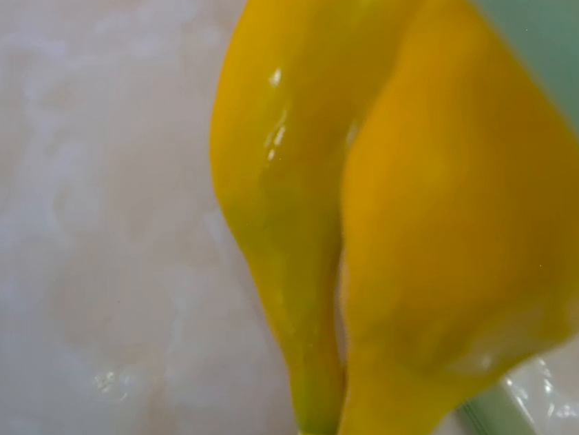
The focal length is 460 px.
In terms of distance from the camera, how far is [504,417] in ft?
0.344

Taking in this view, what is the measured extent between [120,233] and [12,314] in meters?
0.032

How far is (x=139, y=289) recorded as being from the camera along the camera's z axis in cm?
12.3

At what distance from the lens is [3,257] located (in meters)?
0.129

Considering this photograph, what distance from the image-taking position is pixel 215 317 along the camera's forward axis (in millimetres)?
119

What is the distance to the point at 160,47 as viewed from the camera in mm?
138

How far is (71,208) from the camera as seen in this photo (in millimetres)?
130

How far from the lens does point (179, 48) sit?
137 millimetres

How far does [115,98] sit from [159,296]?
0.053 metres

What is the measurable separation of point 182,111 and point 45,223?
0.045 m

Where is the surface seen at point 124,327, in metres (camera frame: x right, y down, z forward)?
(-0.040, 0.026, 0.121)

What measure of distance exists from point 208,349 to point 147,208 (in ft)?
0.126

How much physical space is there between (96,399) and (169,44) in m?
0.090

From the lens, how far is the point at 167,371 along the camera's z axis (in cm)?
11.8

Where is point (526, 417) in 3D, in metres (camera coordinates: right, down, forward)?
(0.057, 0.045, 0.104)

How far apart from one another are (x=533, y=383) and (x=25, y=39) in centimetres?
16.2

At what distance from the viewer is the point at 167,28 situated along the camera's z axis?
5.45 inches

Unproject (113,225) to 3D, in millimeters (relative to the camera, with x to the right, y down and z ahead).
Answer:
(-45, 2, 128)
